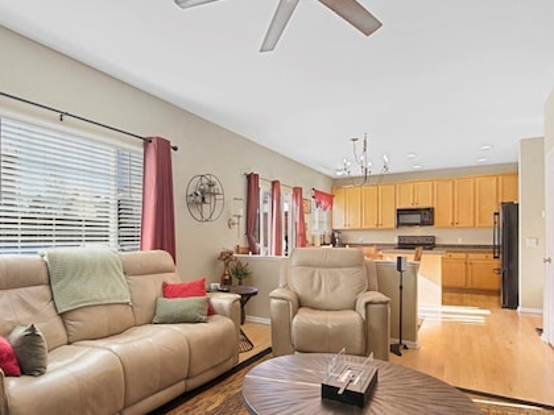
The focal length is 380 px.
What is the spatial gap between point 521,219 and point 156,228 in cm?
535

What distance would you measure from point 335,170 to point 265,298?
14.7 ft

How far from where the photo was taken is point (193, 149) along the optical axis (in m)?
4.62

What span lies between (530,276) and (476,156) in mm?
2442

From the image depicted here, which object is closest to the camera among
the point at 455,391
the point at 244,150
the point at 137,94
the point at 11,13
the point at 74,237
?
the point at 455,391

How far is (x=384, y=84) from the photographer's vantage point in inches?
157

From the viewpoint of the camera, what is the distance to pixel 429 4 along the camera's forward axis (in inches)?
105

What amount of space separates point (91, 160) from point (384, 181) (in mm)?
7311

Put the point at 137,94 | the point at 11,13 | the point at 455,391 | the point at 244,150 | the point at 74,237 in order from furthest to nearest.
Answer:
the point at 244,150, the point at 137,94, the point at 74,237, the point at 11,13, the point at 455,391

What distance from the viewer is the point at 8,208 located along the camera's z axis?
2.62 meters

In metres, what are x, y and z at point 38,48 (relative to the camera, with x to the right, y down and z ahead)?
(-1.93, -1.29, 2.85)

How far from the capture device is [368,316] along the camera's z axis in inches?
131

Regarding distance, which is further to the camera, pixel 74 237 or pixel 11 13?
pixel 74 237

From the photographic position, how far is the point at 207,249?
4.82 metres

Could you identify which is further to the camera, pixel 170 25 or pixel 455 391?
pixel 170 25

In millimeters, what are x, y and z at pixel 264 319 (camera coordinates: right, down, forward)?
(-189, 1497, 4957)

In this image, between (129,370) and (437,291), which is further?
(437,291)

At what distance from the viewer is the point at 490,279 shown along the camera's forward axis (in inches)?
307

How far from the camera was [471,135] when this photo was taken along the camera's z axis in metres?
6.04

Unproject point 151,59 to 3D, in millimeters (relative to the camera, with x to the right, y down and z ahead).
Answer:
(-1112, -1287, 3216)

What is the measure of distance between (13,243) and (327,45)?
2.91 meters

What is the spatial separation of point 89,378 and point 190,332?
35.0 inches

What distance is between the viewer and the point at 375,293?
3.60 m
